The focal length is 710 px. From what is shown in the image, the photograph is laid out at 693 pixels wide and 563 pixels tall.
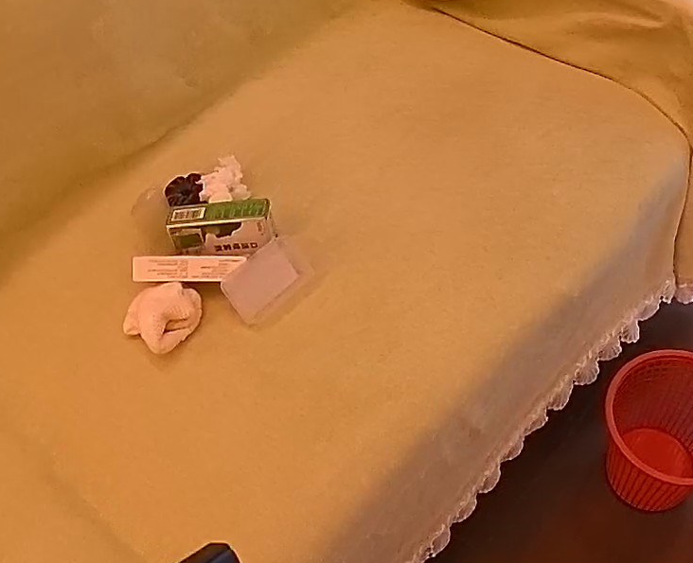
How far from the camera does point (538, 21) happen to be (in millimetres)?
966

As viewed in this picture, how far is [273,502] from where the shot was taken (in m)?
0.602

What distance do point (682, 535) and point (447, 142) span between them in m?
0.640

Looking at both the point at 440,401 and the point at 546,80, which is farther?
the point at 546,80

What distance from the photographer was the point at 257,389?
2.221 feet

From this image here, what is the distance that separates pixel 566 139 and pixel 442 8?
0.368 meters

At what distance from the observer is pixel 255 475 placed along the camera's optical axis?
620 mm

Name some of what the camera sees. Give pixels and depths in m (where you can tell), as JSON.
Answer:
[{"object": "crumpled white tissue", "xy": [166, 318], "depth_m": 0.709}, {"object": "yellow-covered sofa", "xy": [322, 157], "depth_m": 0.875}, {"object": "red mesh bin", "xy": [679, 429]}, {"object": "dark scrunchie", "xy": [180, 187], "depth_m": 0.797}, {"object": "clear plastic case", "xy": [267, 277]}, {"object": "green box", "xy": [220, 220], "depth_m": 0.736}]

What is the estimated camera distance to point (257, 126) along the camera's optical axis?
3.045 feet

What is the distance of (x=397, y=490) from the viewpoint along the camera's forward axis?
24.91 inches

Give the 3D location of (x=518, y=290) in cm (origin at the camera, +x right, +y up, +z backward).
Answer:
(17.6, -0.7, -72.1)

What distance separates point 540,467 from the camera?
98.5cm

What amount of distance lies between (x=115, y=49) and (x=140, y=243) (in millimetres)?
239

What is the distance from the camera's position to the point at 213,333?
28.48 inches

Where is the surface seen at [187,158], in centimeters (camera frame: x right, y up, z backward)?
(-20.8, 16.2, -90.4)

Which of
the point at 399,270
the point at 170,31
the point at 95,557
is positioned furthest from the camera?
the point at 170,31

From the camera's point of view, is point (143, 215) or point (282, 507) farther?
point (143, 215)

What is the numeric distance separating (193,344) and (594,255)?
17.26 inches
